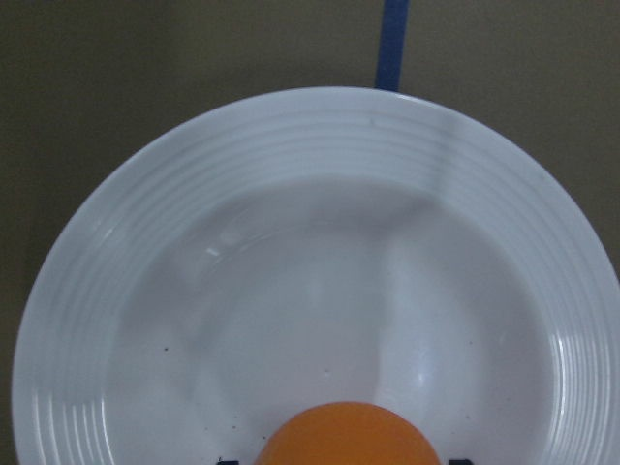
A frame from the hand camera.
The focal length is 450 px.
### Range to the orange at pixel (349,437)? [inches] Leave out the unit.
5.4

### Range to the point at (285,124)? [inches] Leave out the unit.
5.7

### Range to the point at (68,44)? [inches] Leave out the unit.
6.7

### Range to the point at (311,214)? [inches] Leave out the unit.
6.4

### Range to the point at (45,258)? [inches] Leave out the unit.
7.0

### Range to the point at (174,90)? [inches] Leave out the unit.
6.9

